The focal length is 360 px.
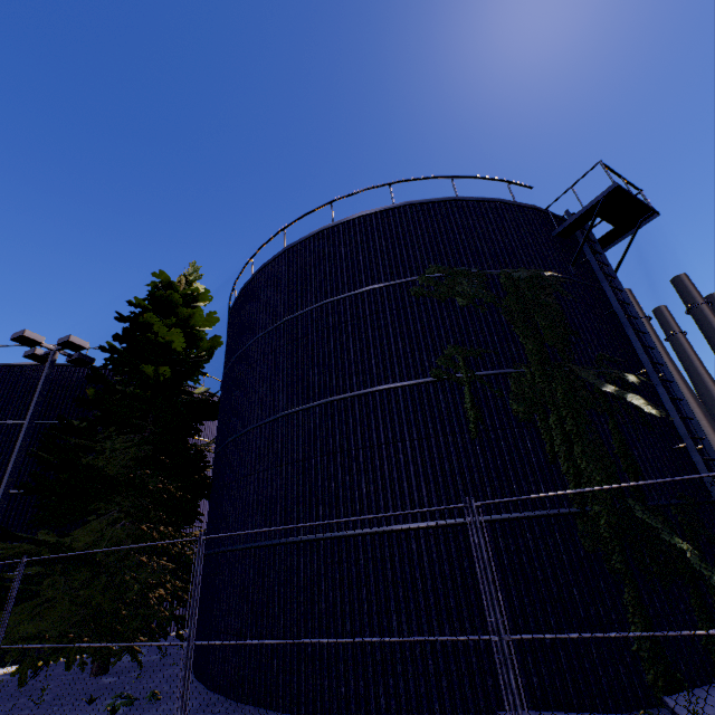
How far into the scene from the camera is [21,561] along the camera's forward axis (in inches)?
323

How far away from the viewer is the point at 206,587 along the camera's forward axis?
10.4m

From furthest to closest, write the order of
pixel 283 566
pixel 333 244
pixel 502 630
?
pixel 333 244 → pixel 283 566 → pixel 502 630

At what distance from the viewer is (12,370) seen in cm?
1766

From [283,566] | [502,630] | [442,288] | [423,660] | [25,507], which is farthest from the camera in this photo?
[25,507]

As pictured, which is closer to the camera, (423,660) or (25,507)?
(423,660)

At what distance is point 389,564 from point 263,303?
8.95 metres

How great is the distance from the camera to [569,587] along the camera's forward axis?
6.45m

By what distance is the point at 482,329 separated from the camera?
9.09 metres

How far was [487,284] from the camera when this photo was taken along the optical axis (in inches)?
385

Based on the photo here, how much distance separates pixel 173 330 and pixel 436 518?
1233 centimetres

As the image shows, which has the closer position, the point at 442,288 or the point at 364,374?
the point at 364,374

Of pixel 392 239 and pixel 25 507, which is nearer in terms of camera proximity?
pixel 392 239

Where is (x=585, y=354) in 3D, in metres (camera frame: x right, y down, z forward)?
(5.84, -0.07, 9.14)

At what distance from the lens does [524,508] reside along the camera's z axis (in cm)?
709

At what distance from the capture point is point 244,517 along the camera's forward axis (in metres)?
9.43

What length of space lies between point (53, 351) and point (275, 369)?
878 cm

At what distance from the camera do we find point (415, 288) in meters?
9.74

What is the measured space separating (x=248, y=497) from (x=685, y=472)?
35.0 ft

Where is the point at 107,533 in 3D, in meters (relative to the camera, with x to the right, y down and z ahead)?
(-7.97, 5.62, 11.41)

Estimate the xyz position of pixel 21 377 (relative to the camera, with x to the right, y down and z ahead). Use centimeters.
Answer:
(-1648, 96, 1755)

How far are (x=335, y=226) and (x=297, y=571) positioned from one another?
9.91m

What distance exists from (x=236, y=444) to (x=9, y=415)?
44.9ft
